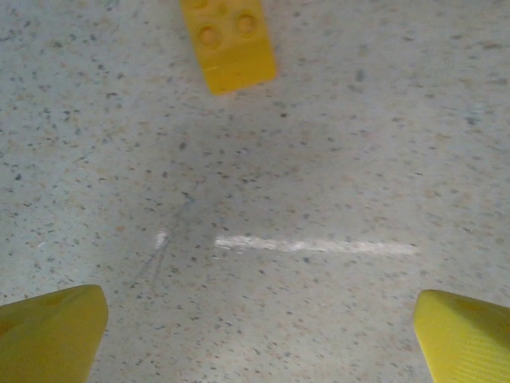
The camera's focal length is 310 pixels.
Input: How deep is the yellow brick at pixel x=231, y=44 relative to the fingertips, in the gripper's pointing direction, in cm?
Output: In the gripper's forward direction, the gap from the tips to the yellow brick at pixel x=231, y=44 measures 7.5 centimeters.
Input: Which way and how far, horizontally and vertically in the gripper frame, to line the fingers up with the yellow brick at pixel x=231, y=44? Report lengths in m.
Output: To line the gripper up with the yellow brick at pixel x=231, y=44 in its own frame, it should move 0.012 meters left and 0.069 meters up.
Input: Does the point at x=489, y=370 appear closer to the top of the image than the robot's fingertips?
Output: No.
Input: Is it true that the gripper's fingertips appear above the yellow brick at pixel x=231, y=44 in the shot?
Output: No.
